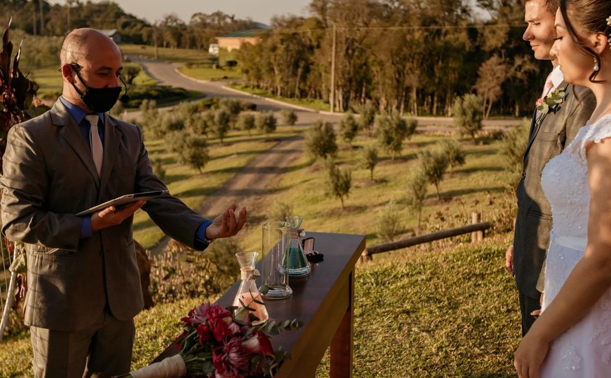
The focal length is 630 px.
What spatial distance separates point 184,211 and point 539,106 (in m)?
1.52

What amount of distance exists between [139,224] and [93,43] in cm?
1258

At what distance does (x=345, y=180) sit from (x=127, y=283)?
35.4ft

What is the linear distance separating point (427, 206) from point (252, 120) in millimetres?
9053

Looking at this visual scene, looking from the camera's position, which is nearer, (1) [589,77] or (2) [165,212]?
(1) [589,77]

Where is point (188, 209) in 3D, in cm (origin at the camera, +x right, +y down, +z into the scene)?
(-49, 9, 264)

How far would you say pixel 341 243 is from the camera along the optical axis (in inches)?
120

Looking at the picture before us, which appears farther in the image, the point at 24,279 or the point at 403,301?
the point at 403,301

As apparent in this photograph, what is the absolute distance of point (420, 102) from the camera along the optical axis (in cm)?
2016

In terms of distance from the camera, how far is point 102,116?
8.29 feet

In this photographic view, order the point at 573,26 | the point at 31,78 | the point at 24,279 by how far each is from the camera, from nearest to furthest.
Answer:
the point at 573,26, the point at 24,279, the point at 31,78

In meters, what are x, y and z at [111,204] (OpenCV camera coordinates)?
(-0.66, 0.05, 2.14)

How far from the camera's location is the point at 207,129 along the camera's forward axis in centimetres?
1954

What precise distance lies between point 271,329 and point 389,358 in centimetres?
289

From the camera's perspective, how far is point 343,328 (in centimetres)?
322

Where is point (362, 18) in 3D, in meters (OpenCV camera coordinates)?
(1.83, -5.48, 20.20)

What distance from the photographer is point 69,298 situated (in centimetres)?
233

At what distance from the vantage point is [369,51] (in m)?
20.2

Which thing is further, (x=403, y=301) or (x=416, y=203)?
(x=416, y=203)

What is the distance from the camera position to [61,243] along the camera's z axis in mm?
2230

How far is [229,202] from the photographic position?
49.6ft

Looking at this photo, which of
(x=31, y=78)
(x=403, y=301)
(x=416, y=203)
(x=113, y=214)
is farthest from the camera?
(x=31, y=78)

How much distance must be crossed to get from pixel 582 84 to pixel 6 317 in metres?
2.95
